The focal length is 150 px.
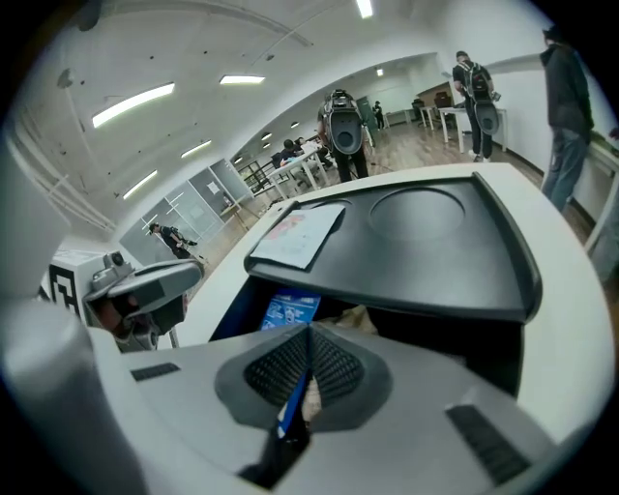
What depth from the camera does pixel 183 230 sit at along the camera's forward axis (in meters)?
4.026

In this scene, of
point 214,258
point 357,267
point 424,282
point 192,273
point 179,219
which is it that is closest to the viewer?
point 424,282

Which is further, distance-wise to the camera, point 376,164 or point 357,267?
point 376,164

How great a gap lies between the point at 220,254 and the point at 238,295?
351.3 centimetres

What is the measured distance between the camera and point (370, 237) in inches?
4.62

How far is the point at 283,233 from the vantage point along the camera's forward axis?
166mm

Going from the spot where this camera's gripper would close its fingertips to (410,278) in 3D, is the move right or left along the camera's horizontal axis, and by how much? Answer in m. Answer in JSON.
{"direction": "right", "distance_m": 0.067}

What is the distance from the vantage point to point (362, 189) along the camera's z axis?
173 millimetres

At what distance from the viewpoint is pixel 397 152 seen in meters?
2.496

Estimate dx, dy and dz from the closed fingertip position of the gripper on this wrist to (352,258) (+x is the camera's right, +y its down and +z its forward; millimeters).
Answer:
(39, -47, 4)

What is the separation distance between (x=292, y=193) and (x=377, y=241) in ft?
11.575

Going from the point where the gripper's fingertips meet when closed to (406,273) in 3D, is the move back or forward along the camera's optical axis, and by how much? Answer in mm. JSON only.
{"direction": "back", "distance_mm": 26}

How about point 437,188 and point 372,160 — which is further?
point 372,160

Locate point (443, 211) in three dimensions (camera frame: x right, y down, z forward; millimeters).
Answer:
(111, -33, 95)

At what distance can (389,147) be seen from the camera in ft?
9.526

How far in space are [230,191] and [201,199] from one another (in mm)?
1139

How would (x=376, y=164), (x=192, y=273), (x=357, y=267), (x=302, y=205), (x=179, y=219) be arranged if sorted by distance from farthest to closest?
(x=179, y=219) → (x=376, y=164) → (x=302, y=205) → (x=192, y=273) → (x=357, y=267)

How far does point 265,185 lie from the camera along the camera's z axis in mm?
4986

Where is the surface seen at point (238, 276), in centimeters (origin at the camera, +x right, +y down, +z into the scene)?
(-18.0, 6.3, 33.8)

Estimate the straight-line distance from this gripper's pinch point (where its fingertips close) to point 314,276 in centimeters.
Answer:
3.5

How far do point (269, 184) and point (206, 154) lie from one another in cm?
271.4

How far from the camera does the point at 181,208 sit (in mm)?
3892

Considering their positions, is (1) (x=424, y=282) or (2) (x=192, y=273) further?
(2) (x=192, y=273)

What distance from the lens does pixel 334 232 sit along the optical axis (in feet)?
0.475

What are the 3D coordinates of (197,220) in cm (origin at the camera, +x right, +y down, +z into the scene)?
(-397.0, -104.6, 432.0)

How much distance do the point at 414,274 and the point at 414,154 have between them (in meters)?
3.302

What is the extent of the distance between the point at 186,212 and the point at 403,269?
236.50 inches
